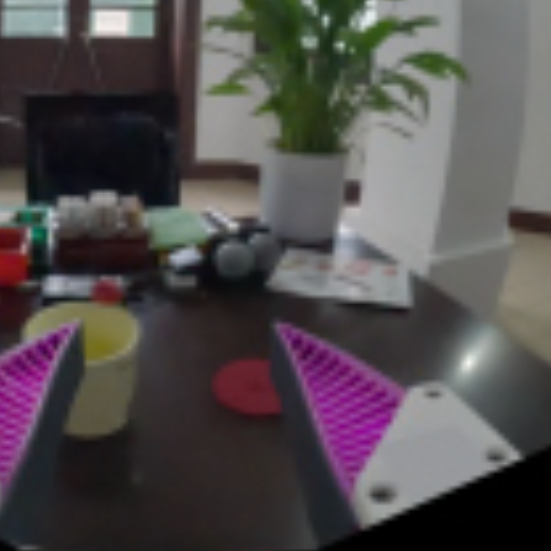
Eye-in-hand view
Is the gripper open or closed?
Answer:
The gripper is open.
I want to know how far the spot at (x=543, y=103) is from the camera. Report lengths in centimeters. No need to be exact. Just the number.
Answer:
276
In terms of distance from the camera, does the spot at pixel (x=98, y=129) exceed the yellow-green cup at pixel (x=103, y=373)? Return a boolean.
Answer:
True
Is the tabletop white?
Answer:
No, the tabletop is dark.
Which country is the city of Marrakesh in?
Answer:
Morocco
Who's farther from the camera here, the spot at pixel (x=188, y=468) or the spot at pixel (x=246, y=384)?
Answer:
spot at pixel (x=246, y=384)
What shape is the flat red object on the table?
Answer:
Round, like a disc
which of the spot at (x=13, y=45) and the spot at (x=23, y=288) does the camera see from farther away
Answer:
spot at (x=13, y=45)
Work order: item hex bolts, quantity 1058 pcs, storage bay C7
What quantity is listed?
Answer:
1058 pcs
